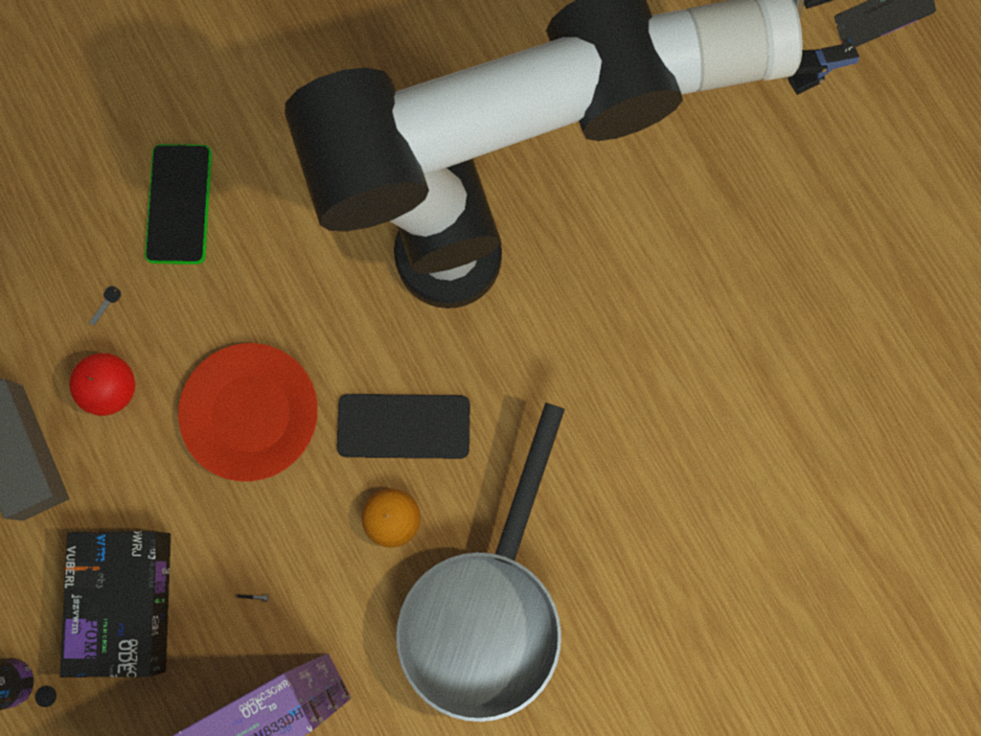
A ruler laid along the box at (115,604) would read about 0.15 m.
The estimated depth of the pot from the camera is 1.31 m.
distance from the phone at (178,204) to the pot at (485,616) is roughly 0.60 m
Measured across, the box at (115,604) comes to 0.11 m.
